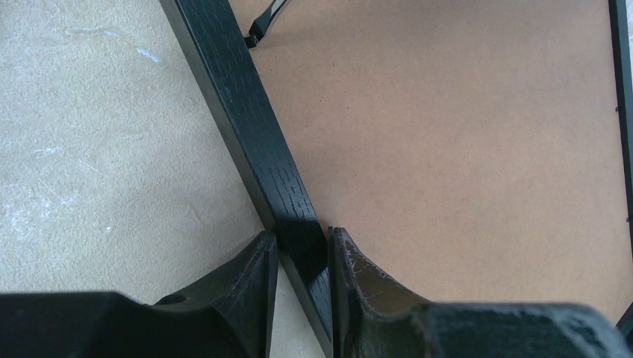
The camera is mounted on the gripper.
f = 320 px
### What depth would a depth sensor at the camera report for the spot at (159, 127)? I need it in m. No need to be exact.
0.13 metres

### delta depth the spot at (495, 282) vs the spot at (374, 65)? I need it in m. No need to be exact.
0.06 metres

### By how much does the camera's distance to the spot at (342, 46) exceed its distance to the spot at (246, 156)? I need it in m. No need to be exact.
0.03 metres

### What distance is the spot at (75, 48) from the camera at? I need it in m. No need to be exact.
0.12 metres

